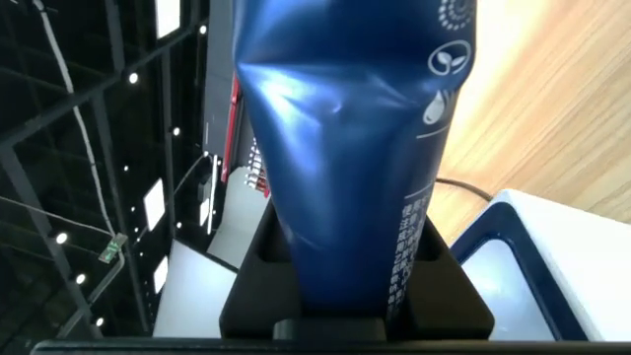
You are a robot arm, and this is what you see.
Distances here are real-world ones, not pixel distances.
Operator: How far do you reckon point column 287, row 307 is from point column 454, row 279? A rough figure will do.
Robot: 39 millimetres.
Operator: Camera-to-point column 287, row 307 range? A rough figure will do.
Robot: 69 millimetres.
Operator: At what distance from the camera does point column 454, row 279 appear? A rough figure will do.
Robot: 75 millimetres.
